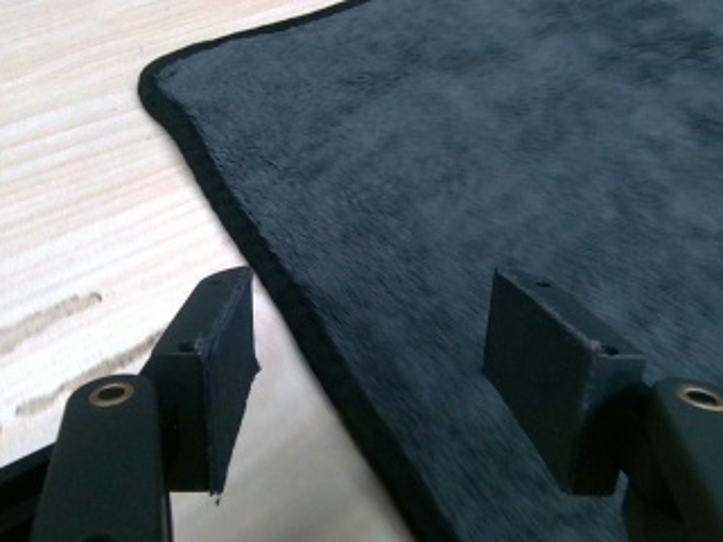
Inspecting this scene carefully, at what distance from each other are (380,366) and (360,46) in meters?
0.153

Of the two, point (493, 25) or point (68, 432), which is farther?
point (493, 25)

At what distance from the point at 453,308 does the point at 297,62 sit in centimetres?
13.2

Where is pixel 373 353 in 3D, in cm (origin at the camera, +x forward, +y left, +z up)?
(14.8, -0.3, -2.5)

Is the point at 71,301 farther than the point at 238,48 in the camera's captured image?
No

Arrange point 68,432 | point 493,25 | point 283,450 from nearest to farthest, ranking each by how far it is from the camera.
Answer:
point 68,432
point 283,450
point 493,25

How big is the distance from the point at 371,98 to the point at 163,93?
0.283ft

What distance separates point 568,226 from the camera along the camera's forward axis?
181 mm

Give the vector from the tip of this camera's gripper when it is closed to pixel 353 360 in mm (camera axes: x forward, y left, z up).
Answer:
(32, 5, -19)

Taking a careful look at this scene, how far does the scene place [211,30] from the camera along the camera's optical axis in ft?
0.735

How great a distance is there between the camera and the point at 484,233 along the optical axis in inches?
6.89

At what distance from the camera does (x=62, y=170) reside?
0.566 feet

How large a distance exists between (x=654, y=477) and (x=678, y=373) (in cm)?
10.3

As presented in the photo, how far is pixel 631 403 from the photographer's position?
2.92 inches

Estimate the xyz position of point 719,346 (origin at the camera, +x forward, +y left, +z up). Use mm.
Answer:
(160, -112, -24)

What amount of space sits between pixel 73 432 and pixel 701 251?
0.653 ft

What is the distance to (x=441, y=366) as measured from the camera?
14.8 centimetres

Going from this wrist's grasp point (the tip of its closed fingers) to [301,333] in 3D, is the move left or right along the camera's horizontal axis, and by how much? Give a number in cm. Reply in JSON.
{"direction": "left", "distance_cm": 2.1}

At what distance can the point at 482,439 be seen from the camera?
5.46 inches

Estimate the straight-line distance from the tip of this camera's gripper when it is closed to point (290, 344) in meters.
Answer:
0.043

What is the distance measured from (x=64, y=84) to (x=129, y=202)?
74 millimetres

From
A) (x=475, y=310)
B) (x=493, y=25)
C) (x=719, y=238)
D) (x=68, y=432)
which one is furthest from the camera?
(x=493, y=25)

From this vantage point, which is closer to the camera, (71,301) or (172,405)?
(172,405)

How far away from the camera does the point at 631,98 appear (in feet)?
0.727

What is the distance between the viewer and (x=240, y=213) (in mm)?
170

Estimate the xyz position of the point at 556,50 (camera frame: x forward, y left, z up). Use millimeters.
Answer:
(235, -91, 103)

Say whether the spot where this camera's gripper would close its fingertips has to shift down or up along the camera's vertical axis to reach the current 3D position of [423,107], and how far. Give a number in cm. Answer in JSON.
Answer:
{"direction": "up", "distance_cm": 7.7}
